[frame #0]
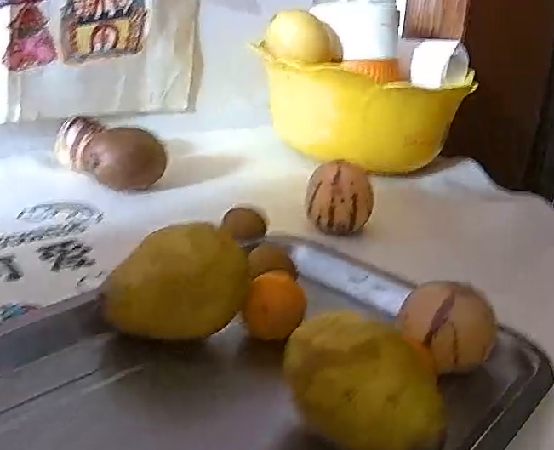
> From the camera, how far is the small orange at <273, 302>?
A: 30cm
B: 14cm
A
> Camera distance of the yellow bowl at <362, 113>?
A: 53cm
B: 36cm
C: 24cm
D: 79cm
A
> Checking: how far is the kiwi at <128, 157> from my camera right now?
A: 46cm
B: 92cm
A
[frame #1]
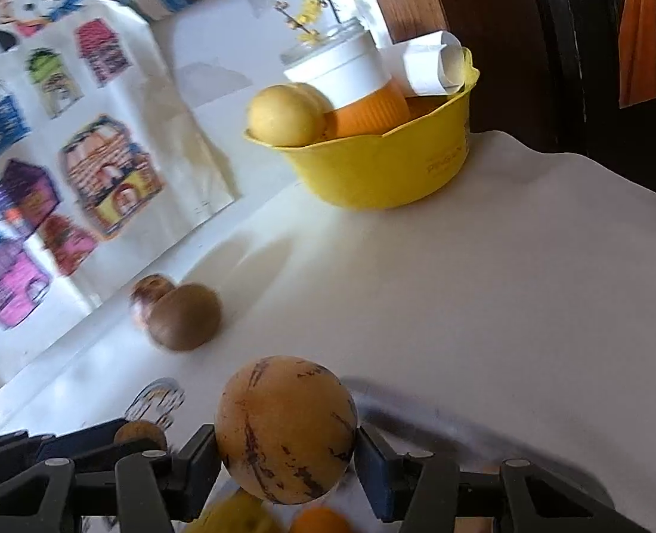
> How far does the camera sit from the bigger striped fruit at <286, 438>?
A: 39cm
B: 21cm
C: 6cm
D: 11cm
D
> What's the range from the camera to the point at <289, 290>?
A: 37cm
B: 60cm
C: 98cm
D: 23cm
A
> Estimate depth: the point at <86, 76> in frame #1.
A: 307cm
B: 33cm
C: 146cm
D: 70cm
B
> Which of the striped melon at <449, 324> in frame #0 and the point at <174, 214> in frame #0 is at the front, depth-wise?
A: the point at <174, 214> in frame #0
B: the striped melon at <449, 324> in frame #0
B
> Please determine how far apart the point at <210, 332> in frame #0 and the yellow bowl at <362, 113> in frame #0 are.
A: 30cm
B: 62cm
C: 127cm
A
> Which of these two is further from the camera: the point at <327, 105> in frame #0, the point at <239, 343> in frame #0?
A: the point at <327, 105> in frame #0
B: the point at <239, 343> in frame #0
A
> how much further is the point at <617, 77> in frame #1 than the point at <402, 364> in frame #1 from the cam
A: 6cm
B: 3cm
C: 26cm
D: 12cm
C
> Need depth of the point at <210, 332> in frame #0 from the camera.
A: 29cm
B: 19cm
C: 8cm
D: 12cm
A
